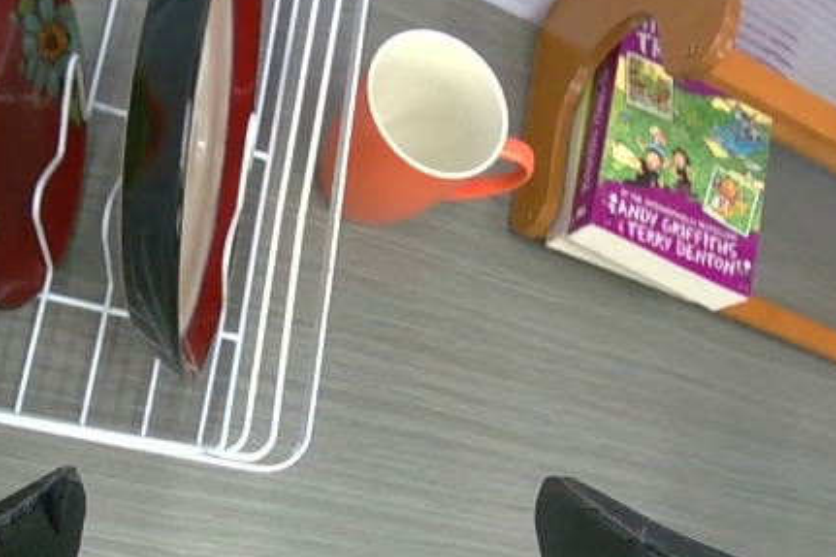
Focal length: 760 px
Is the 200 mm finger gap wide enough to fit the orange mug at pixel column 429, row 136? (Y/N)
Answer: Y.
Which side of the image would the book at pixel column 666, row 181 move toward on its way to the orange mug at pixel column 429, row 136, the left or the right?
Answer: left
